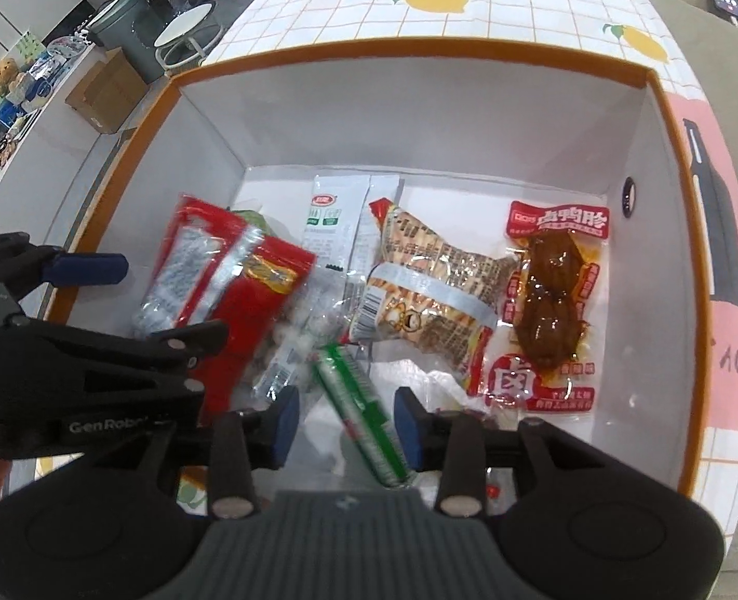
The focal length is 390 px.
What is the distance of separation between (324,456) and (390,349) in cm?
7.3

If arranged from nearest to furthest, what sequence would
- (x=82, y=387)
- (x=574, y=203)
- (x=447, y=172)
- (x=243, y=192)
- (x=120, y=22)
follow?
(x=82, y=387) → (x=574, y=203) → (x=447, y=172) → (x=243, y=192) → (x=120, y=22)

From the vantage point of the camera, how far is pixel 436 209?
0.821 ft

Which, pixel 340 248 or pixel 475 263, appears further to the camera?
pixel 340 248

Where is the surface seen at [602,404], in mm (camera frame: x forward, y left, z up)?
(178, -127, -56)

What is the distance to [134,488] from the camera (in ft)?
0.175

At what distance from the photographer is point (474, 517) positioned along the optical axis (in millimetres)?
55

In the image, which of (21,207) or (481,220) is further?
(21,207)

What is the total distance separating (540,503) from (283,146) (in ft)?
0.912

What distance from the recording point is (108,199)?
190 millimetres

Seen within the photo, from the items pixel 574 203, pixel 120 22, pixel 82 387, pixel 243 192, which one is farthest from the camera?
pixel 120 22

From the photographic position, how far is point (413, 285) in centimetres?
18.0

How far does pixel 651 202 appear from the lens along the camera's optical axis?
0.145 metres

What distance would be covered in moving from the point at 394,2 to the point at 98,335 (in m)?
0.468

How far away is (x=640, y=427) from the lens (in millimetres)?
124

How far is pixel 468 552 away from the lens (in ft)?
0.147

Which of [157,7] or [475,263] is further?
[157,7]

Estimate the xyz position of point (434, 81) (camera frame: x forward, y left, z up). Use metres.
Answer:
(0.181, -0.036, 0.115)

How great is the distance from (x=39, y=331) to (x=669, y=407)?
0.213 m

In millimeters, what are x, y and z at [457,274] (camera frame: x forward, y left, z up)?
(179, -41, 12)

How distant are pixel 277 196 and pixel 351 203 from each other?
0.069m

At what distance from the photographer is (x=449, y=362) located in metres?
0.190

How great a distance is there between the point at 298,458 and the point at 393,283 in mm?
118
